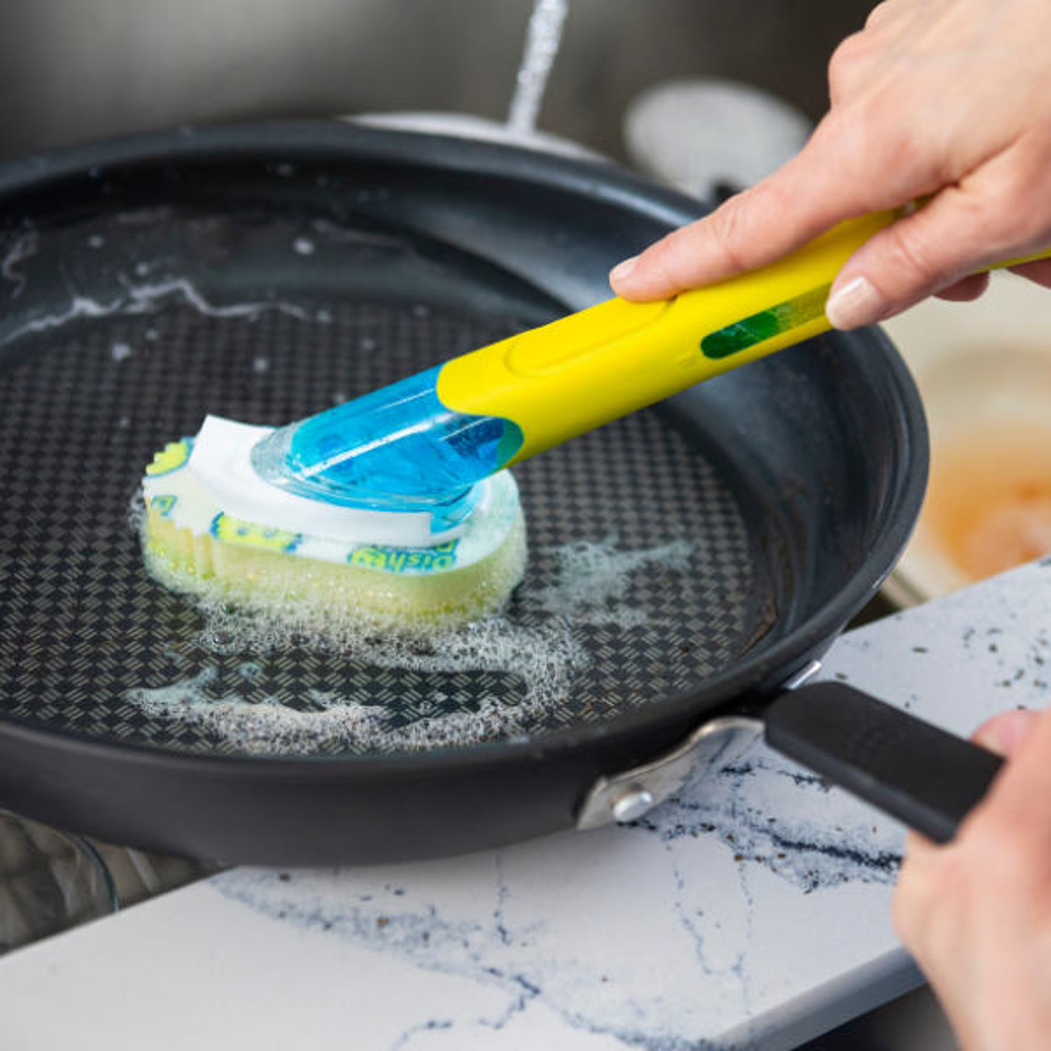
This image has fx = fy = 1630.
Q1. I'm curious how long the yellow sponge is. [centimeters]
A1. 9.8 centimetres

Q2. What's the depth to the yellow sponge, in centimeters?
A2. 42.0 centimetres

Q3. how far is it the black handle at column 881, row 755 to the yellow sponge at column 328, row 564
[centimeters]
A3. 16.1 centimetres

